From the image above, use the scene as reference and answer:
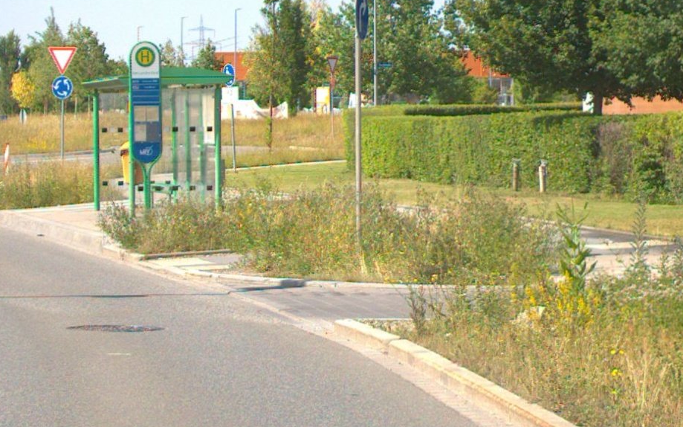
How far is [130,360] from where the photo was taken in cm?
1734

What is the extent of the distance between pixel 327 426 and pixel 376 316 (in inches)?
320

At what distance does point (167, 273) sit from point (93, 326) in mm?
8753

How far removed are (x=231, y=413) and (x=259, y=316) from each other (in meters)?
7.96

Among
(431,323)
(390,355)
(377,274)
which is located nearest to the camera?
(390,355)

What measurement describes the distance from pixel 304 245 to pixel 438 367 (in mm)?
11136

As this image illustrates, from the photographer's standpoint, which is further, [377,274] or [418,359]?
[377,274]

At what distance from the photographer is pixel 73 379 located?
1598 cm

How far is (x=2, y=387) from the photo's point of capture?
15393 millimetres

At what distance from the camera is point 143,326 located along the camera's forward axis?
20.6m

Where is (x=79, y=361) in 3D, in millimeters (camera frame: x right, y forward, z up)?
(-1780, 17278, -1000)

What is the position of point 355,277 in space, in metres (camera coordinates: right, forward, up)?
(0.14, 26.50, -0.66)

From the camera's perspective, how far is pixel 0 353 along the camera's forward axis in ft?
58.7

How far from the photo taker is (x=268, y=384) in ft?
51.9

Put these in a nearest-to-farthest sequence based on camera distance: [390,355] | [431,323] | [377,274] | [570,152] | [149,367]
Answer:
[149,367] → [390,355] → [431,323] → [377,274] → [570,152]

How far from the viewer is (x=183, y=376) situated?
53.4ft

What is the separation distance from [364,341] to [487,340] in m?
2.10

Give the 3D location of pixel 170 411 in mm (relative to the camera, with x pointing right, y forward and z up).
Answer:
(-950, 14170, -1088)

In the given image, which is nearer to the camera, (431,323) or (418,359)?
(418,359)

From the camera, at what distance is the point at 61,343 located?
1866cm

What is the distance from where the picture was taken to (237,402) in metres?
14.8

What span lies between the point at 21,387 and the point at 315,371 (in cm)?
211

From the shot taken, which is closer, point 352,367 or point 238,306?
point 352,367
